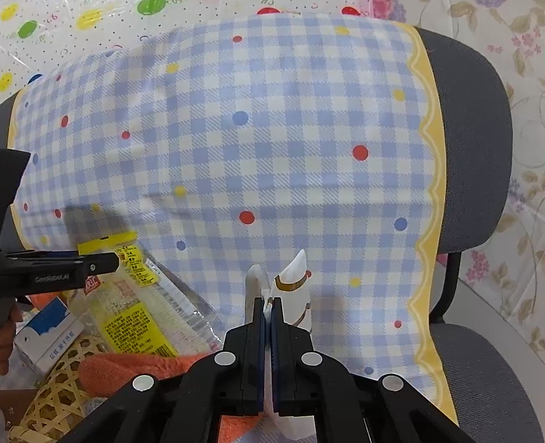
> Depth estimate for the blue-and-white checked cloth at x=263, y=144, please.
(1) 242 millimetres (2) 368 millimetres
(1)
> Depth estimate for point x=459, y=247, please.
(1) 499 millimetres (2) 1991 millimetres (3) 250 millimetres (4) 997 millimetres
(3)
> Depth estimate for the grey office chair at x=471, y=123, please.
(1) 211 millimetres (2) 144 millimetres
(1)
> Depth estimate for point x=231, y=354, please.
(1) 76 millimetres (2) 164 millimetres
(1)
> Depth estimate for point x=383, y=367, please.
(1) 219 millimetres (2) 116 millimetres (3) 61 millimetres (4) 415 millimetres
(1)
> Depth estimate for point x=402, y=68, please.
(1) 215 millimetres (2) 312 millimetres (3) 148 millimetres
(1)
